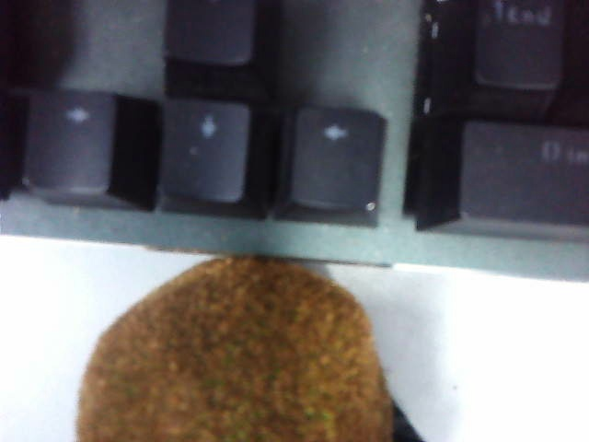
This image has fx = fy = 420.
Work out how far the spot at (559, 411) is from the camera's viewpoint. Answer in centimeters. 11.3 centimeters
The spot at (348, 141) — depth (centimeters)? 6.3 centimeters
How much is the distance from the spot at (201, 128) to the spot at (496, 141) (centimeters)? 4.4 centimeters
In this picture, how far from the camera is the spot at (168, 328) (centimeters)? 6.4 centimeters
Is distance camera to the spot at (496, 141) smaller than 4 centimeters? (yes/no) no
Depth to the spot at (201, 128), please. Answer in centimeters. 6.4 centimeters
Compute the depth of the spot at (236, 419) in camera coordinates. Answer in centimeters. 5.7 centimeters
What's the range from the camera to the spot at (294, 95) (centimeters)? 7.1 centimeters
